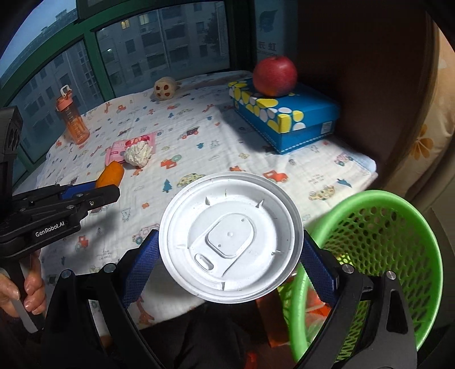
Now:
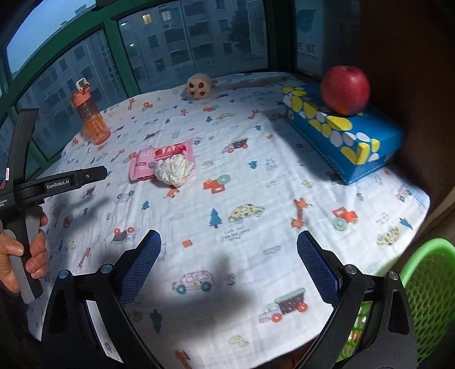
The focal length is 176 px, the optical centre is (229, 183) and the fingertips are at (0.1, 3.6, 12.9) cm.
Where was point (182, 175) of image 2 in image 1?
[144, 156]
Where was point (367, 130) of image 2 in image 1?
[293, 106]
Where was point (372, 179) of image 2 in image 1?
[308, 149]
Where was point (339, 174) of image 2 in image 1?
[273, 146]
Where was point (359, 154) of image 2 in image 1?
[280, 124]
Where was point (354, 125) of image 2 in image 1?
[280, 103]
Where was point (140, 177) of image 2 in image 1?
[113, 162]
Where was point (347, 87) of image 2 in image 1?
[271, 73]
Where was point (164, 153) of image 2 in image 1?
[132, 143]
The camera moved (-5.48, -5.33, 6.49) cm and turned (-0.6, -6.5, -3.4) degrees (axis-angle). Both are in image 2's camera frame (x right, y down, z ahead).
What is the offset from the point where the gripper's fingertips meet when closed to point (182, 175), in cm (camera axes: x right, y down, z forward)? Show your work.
Same point in image 1: (144, 156)
Lens distortion: too large to triangulate
Depth ≈ 27.2 cm
Right of the camera ≈ -7.4 cm
Down from the camera ≈ -1.3 cm
Offset = (right, down, depth) − fingertips = (-7.4, -1.3, 27.2) − (0.1, 3.6, 12.9) = (-7.5, -4.9, 14.3) cm
Would the fingertips close on that exact spot? no
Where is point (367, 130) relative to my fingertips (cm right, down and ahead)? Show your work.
Same point in image 1: (293, 106)
Lens distortion: too large to triangulate
Depth ≈ 18.9 cm
Right of the camera ≈ 20.2 cm
Down from the camera ≈ -7.7 cm
Offset = (right, down, depth) − fingertips = (20.2, -7.7, 18.9) − (0.1, 3.6, 12.9) = (20.1, -11.3, 6.0) cm
Would the fingertips close on that exact spot? no
